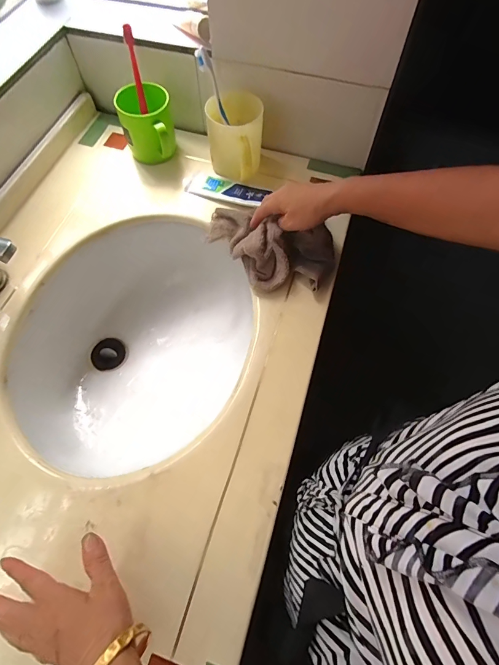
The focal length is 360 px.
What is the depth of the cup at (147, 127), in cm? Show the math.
Edges: (144, 82), (156, 164)
Actual size ≈ 13.9 cm
Size in pixels = √((156 − 144)² + (164 − 82)²) = 83 px
Depth = focal length × actual size / size in pixels = 360 × 13.9 / 83 = 60.3 cm
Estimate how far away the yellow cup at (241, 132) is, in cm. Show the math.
Edges: (235, 91), (235, 181)
Actual size ≈ 14.8 cm
Size in pixels = 181 − 91 = 90 px
Depth = focal length × actual size / size in pixels = 360 × 14.8 / 90 = 59.2 cm
